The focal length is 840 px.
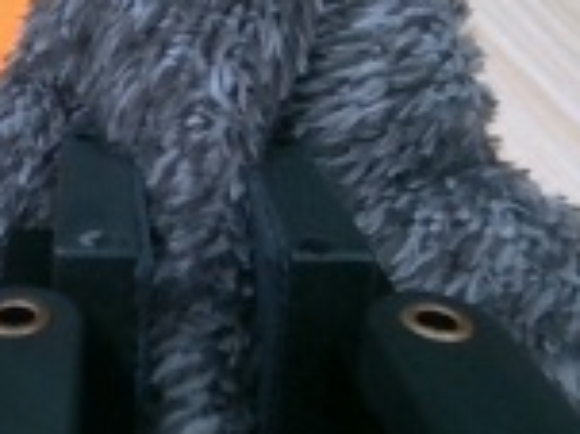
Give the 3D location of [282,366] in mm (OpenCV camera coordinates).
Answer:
(-1, 13, 77)

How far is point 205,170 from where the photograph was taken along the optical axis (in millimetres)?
84

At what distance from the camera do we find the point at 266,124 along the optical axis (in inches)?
3.52

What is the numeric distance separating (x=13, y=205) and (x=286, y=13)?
0.036 m

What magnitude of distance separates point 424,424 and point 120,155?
0.041 meters

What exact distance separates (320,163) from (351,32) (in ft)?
0.050

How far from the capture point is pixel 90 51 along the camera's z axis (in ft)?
0.291

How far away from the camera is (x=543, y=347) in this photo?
9.3cm

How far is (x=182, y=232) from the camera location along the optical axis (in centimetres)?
8.3

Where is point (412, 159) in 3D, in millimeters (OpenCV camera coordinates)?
(13, -7, 98)

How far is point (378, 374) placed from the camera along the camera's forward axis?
69mm

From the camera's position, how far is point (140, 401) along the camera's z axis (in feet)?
0.255

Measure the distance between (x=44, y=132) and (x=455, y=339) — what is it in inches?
1.82

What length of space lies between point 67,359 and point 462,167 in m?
0.055

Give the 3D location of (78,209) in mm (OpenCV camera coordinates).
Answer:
(-19, -1, 76)

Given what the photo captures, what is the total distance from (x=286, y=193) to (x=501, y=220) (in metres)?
0.028

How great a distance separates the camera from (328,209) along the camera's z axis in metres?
0.081

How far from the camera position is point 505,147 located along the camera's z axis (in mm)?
251
